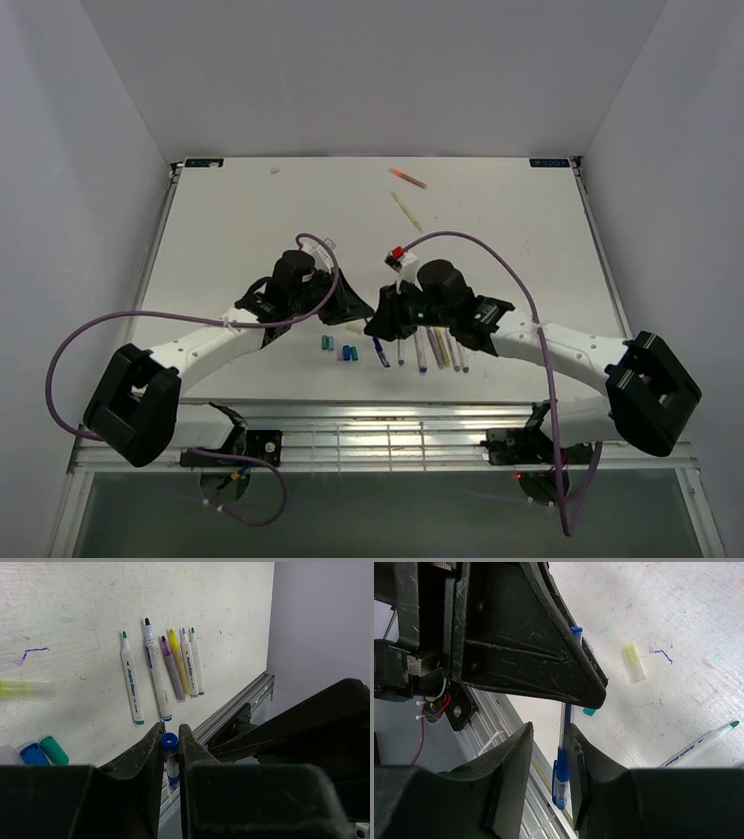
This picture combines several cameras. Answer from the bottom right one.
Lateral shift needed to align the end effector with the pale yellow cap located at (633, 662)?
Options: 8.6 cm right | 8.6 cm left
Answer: 8.6 cm right
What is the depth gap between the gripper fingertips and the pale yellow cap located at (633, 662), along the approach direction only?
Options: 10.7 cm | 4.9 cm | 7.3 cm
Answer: 10.7 cm
